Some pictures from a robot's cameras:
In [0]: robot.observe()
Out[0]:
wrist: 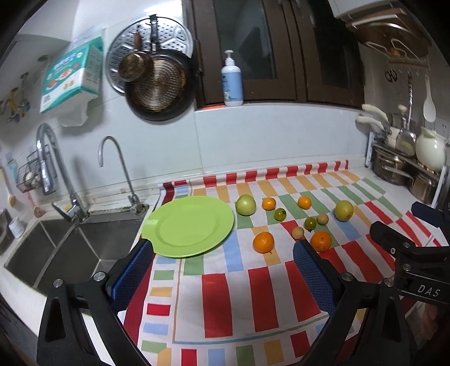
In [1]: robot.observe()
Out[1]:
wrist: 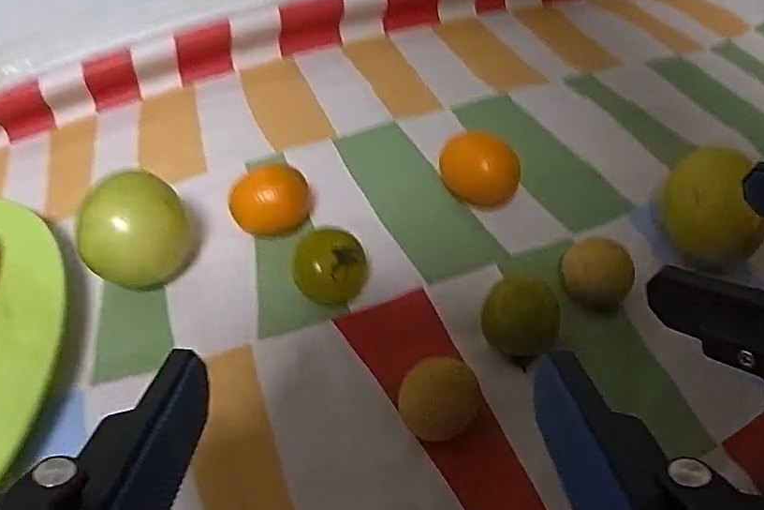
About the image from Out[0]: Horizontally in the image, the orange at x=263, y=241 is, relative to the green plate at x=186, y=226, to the right.
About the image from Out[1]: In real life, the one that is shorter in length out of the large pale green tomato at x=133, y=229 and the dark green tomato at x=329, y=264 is the dark green tomato.
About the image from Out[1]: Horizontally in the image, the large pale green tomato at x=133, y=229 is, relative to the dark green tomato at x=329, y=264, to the left.
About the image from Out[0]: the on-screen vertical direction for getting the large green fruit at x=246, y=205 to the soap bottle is up
